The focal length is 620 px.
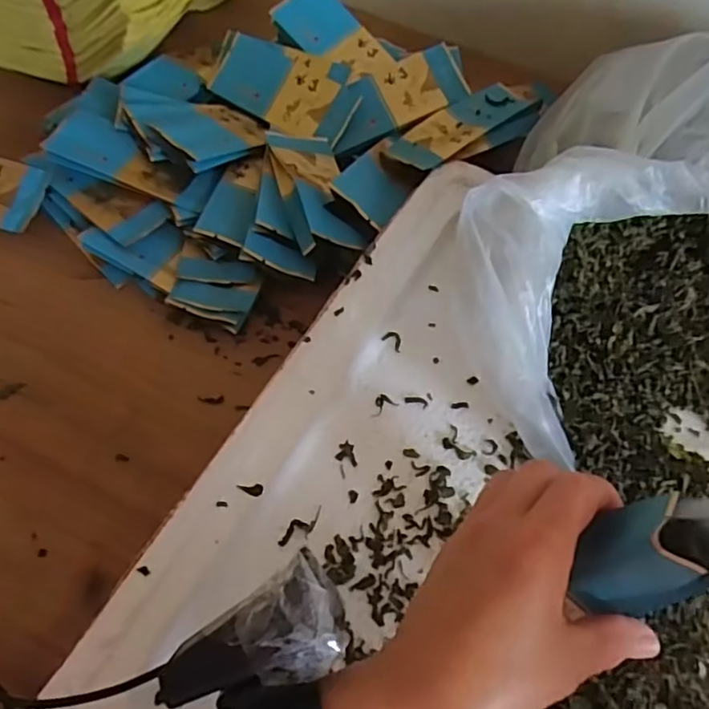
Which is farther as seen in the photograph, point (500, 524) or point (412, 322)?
point (412, 322)

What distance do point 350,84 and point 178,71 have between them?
170 mm

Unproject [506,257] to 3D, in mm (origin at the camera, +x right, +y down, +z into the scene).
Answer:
(86, -54, 348)

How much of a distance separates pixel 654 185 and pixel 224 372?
0.288 meters

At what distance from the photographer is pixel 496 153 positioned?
0.487 m

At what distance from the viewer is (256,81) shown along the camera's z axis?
0.537 meters

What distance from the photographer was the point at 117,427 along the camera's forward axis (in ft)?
1.317

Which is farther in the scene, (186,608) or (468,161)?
(468,161)

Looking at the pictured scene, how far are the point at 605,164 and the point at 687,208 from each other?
0.049m

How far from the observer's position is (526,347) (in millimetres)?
348

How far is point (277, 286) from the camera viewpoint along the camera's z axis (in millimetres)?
461

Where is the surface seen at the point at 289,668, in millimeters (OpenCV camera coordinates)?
(-26, 124, 245)

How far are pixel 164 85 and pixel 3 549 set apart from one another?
403 mm

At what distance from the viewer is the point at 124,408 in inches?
16.06

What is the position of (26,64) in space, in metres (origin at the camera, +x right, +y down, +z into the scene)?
(-0.303, -0.268, 0.570)

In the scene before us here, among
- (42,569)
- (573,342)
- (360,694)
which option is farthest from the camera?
(573,342)

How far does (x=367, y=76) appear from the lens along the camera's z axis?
52.6 centimetres

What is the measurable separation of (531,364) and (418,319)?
10.4 centimetres

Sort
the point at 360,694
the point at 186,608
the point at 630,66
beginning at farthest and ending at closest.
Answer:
the point at 630,66 > the point at 186,608 > the point at 360,694

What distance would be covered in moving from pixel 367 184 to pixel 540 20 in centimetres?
28.0

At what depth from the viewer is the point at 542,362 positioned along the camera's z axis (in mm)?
356

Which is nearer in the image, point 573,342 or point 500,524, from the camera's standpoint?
point 500,524

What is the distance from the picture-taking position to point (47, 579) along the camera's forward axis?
355 millimetres
